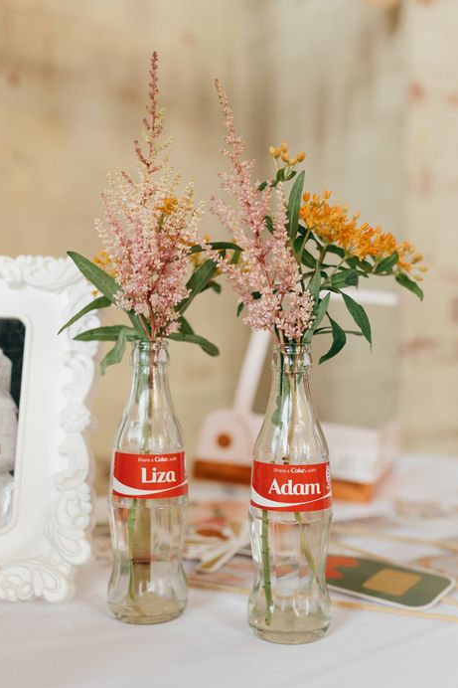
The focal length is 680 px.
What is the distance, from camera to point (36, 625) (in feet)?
2.21

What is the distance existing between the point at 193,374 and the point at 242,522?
603 mm

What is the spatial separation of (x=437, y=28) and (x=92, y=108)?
1.00 m

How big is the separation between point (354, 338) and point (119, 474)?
3.74 feet

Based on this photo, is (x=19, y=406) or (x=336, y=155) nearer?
(x=19, y=406)

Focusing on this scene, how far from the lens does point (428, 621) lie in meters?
0.69

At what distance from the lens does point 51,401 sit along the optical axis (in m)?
0.78

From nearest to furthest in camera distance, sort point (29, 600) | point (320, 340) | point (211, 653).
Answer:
point (211, 653) → point (29, 600) → point (320, 340)

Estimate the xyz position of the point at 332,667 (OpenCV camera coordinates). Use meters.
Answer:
(0.09, 0.28, 0.59)

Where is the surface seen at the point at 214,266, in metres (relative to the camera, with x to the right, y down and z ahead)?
(-0.02, -0.08, 0.70)

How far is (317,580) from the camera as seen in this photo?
654mm

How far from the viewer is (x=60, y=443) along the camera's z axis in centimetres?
76

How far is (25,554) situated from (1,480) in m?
0.08

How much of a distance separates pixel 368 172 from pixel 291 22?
448 millimetres

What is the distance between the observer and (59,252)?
1286mm

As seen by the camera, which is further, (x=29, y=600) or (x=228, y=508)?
(x=228, y=508)

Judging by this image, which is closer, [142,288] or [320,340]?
[142,288]

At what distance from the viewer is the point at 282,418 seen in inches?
25.9

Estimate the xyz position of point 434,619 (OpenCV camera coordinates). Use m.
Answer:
(0.21, 0.28, 0.70)

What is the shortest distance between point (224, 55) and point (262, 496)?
1.36 meters

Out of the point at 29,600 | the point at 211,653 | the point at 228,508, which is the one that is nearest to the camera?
the point at 211,653

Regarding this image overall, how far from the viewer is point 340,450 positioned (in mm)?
1249

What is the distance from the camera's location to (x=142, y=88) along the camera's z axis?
1427mm
